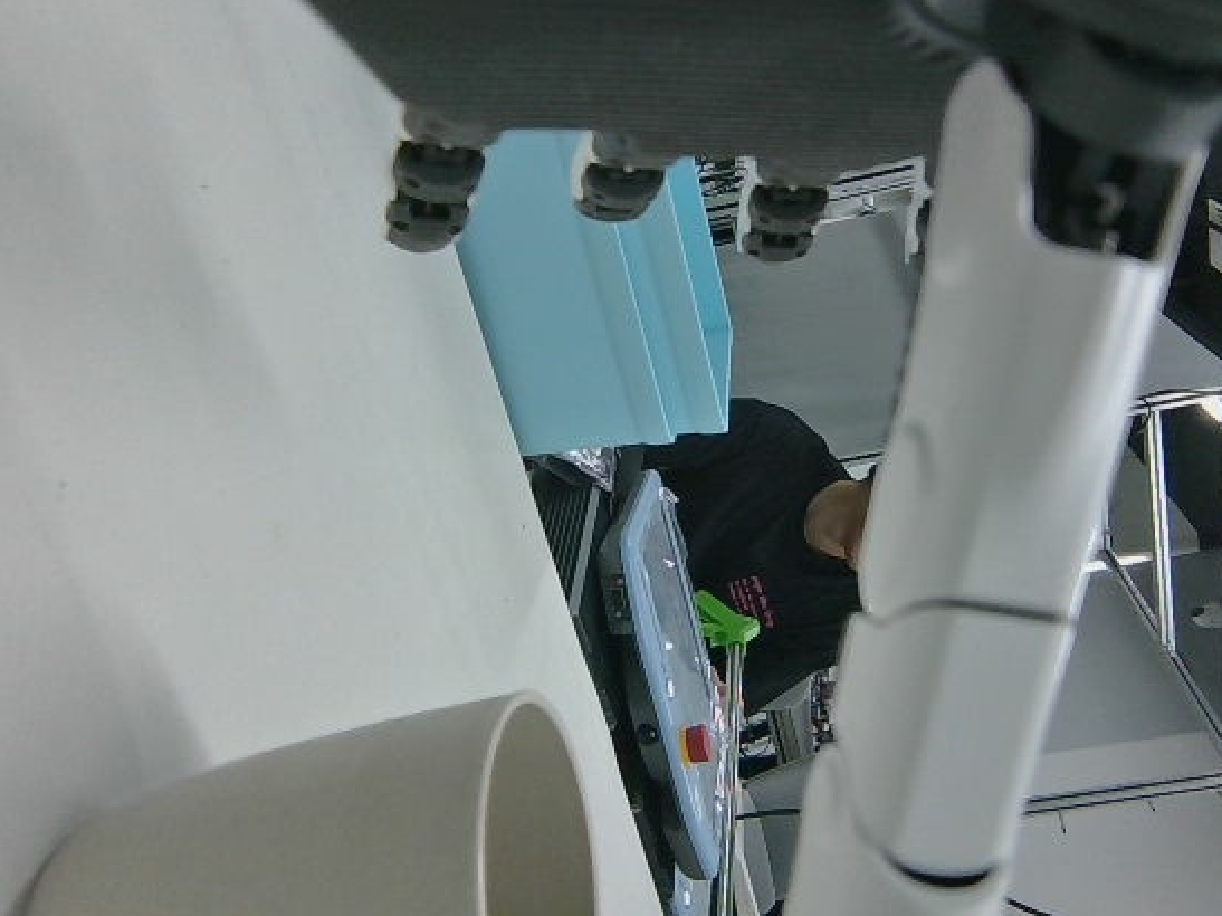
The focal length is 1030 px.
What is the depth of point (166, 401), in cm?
29.3
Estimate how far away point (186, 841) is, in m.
0.209
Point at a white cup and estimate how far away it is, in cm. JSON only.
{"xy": [425, 832], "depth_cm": 19.2}
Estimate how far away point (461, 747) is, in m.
0.206
